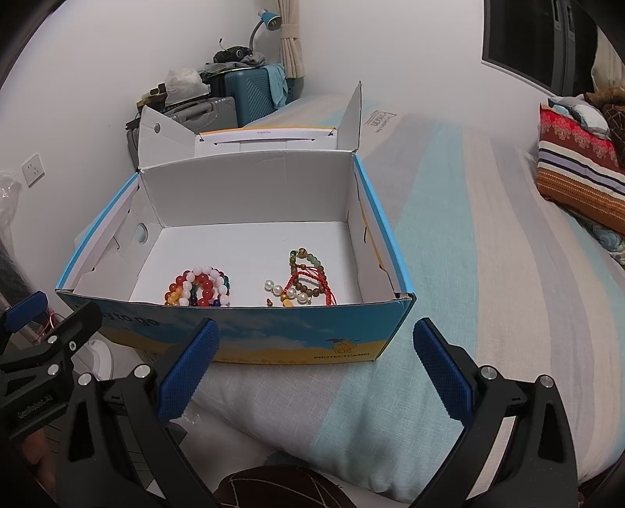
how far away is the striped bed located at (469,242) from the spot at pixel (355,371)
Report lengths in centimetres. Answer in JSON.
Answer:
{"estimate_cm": 29.7}
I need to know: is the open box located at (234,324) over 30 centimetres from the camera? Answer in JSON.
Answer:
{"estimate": false}
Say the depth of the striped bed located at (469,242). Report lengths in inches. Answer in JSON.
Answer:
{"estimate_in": 14.1}
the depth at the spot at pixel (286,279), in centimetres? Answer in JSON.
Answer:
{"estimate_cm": 29.5}
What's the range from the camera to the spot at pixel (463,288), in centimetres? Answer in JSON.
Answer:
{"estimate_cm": 28.8}
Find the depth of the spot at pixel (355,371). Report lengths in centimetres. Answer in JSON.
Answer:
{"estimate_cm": 22.1}
